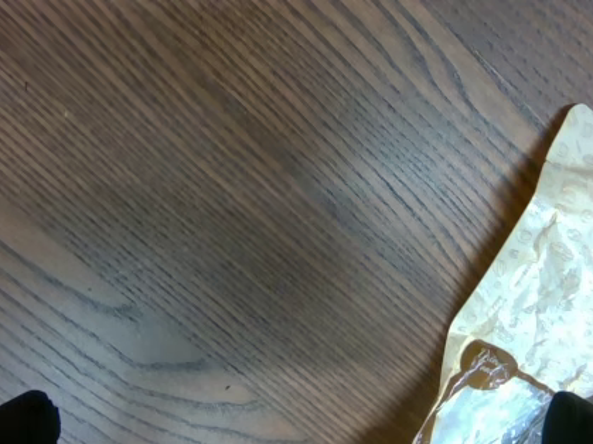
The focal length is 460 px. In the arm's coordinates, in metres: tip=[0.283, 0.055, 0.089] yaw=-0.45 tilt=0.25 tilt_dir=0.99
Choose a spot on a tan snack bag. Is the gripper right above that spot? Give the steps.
Tan snack bag: pixel (575, 311)
Spot straight below the gripper: (284, 285)
Gap right in the image ≈ 0.125 m
Gap up in the image ≈ -0.011 m
Image right, in the arm's axes = (cos(yaw), sin(yaw)) = (cos(-0.45), sin(-0.45)) = (0.900, -0.435)
Image up, in the arm's axes = (-sin(yaw), cos(yaw)) = (0.435, 0.900)
Move = gap right * image right + gap up * image up = 0.125 * (0.900, -0.435) + (-0.011) * (0.435, 0.900) = (0.108, -0.064) m
Target = tip + move = (0.283, 0.055) + (0.108, -0.064) = (0.391, -0.009) m
Length of the move = sqrt(0.108^2 + (-0.064)^2) = 0.126 m
Lined up (within 0.02 m)? 0.126 >= 0.02, so no
